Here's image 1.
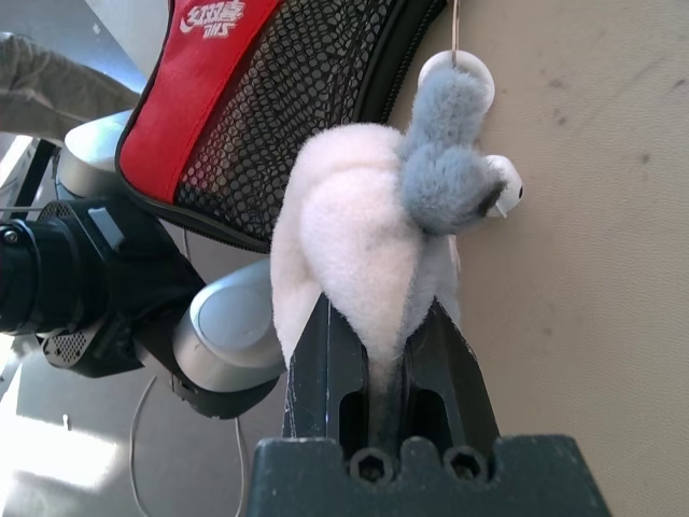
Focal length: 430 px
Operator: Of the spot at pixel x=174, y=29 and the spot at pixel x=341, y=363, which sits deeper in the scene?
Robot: the spot at pixel x=174, y=29
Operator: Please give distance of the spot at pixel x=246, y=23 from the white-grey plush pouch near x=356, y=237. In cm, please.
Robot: about 12.6 cm
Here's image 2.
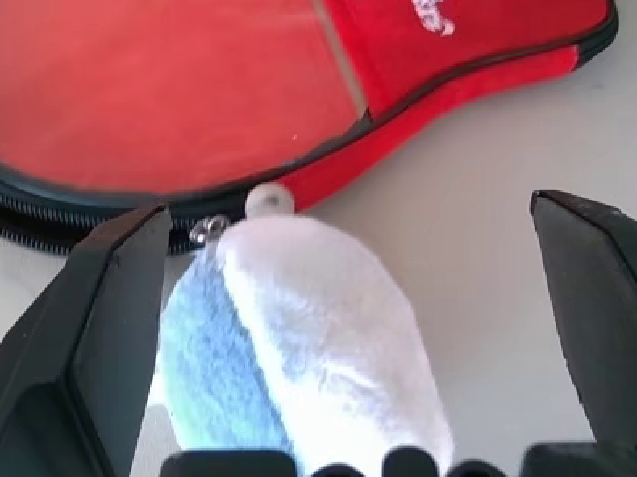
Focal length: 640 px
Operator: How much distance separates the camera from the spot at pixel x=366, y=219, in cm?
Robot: about 23.0 cm
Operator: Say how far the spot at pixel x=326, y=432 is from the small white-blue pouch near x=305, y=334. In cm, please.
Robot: about 2.0 cm
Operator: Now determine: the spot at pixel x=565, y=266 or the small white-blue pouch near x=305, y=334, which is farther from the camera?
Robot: the small white-blue pouch near x=305, y=334
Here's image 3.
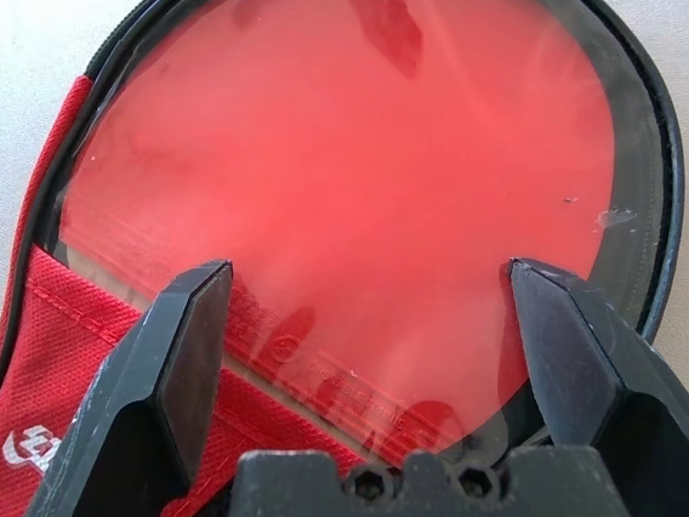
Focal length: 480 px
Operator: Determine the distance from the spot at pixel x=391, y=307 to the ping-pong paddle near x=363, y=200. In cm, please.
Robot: about 3.3 cm
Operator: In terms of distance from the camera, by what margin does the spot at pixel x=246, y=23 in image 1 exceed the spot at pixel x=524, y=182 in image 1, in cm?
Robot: about 4.2 cm
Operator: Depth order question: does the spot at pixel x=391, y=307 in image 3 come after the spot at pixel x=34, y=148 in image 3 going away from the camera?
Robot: nope
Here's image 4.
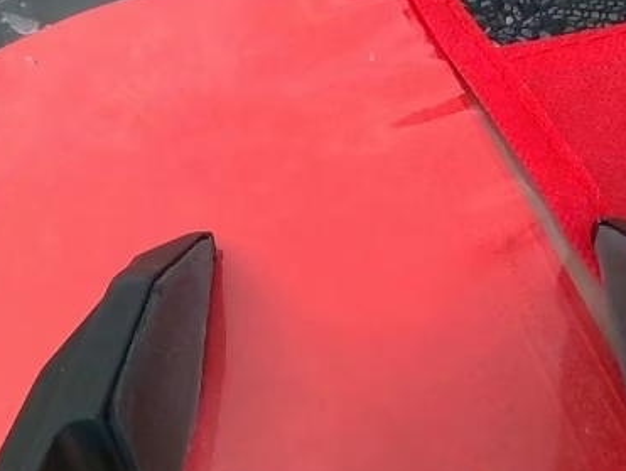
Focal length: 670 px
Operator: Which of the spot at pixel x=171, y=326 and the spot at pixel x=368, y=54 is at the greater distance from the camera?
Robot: the spot at pixel x=368, y=54
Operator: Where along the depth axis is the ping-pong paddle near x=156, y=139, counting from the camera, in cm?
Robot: about 14.4 cm
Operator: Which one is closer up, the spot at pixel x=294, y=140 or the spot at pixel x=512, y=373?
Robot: the spot at pixel x=512, y=373
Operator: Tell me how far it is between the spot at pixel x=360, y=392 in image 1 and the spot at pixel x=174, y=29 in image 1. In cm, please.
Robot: about 19.1 cm
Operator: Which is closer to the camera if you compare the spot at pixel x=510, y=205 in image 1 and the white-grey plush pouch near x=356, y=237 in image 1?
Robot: the white-grey plush pouch near x=356, y=237 in image 1
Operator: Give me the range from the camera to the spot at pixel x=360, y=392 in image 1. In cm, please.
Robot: about 8.2 cm
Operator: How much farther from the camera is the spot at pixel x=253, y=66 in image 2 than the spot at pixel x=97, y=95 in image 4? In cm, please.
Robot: 9.6 cm
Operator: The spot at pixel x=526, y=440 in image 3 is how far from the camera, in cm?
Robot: about 12.2 cm
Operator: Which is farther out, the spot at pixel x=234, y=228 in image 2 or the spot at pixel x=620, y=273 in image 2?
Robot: the spot at pixel x=234, y=228 in image 2
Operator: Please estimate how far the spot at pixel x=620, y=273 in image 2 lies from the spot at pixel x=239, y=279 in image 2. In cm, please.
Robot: about 7.8 cm
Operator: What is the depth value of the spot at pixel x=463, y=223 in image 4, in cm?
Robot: about 13.7 cm
